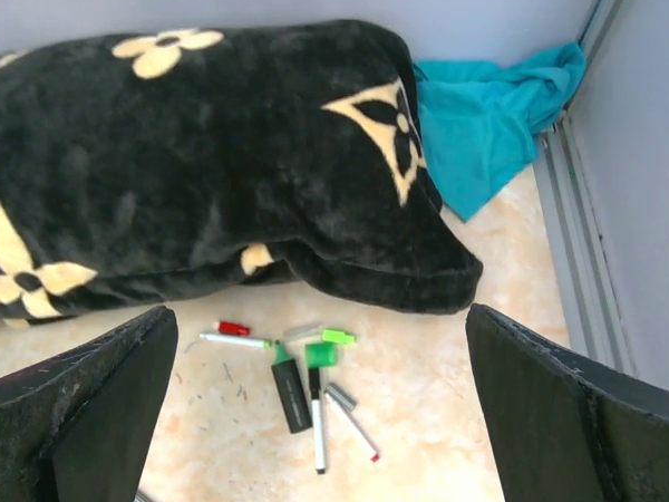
**Is it a move to the right to line the TCP up with the green cap located at (319, 351)?
Options: No | Yes**
No

**In order to align with the white pen located at (362, 437), should the arm translate left or right?
Options: left | right**
right

**how far till the fingertips are even with the white pen located at (362, 437)
Options: 5 cm | 9 cm**
9 cm

**Estimate the camera's range to the green cap located at (319, 351).
Options: 52 cm | 111 cm**
52 cm

